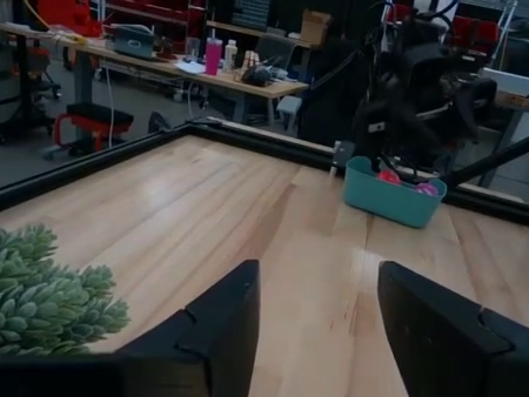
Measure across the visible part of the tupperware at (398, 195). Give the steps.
Actual span ≈ 14.0 cm
Opposite edges: (346, 180), (437, 206)
Span in pixels = √((437 - 346)² + (206 - 180)²) = 95 px
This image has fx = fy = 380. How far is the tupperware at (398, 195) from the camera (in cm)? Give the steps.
Distance from the camera = focal length × actual span / span in pixels = 380 × 14.0 / 95 = 56.0 cm
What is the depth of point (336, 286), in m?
0.41
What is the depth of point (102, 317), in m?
0.17
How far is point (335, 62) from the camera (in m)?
2.21
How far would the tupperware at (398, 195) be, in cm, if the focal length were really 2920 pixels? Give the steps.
Distance from the camera = focal length × actual span / span in pixels = 2920 × 14.0 / 95 = 430.3 cm
